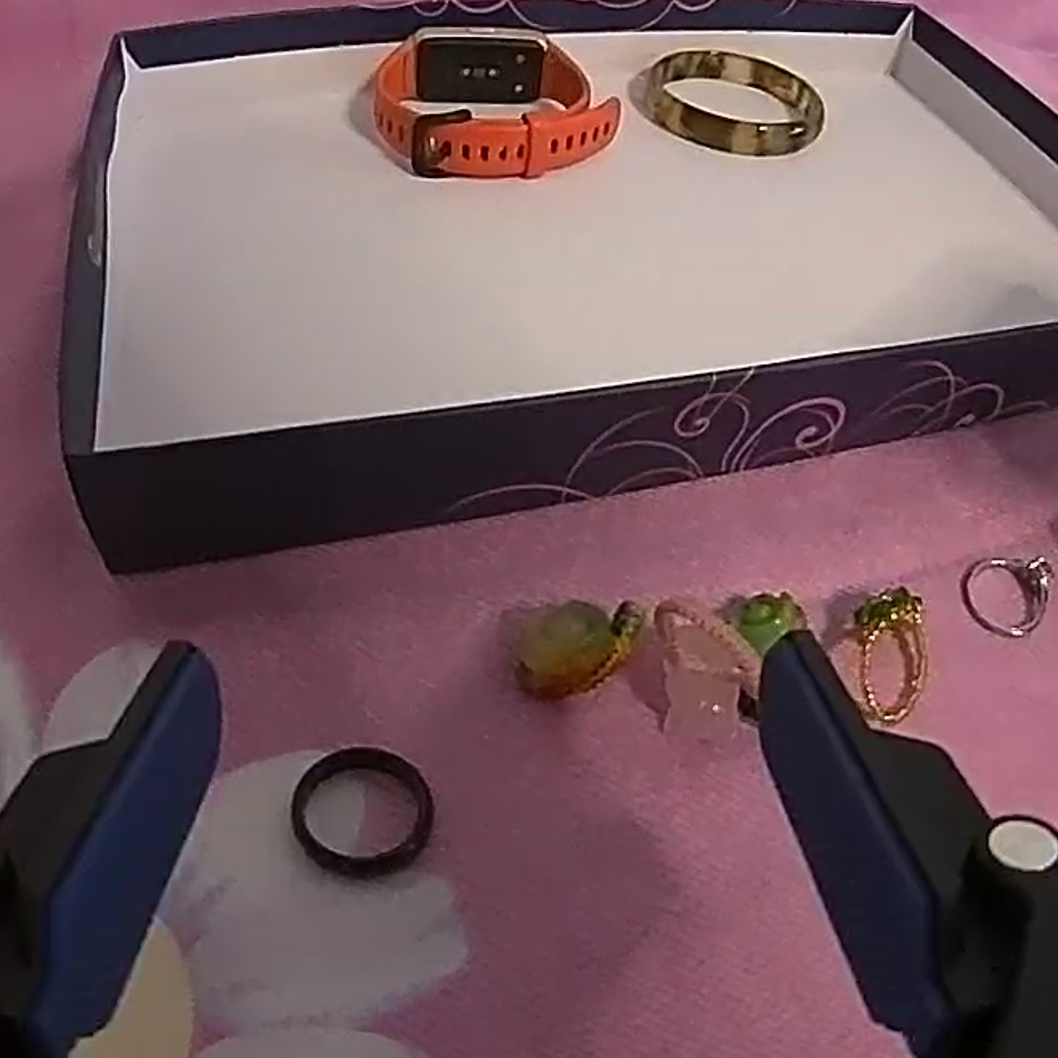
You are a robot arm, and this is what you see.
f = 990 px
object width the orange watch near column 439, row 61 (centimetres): 7.2
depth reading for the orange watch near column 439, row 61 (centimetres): 30.0
